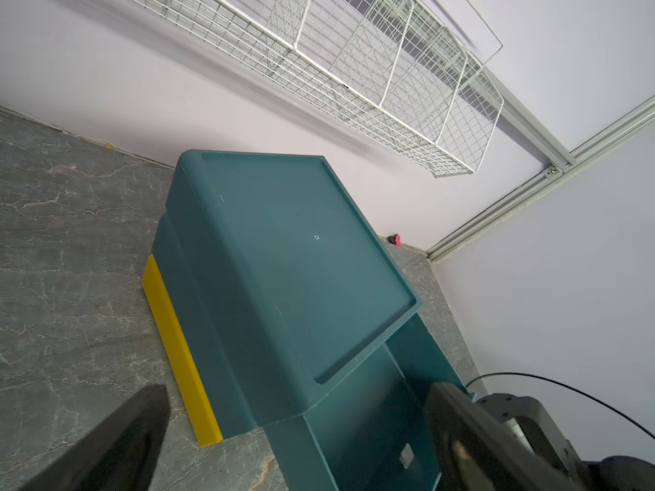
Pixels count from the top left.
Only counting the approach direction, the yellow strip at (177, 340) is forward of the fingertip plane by 158 millimetres.
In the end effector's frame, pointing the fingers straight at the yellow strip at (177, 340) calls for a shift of 124 millimetres to the left and 134 millimetres down.
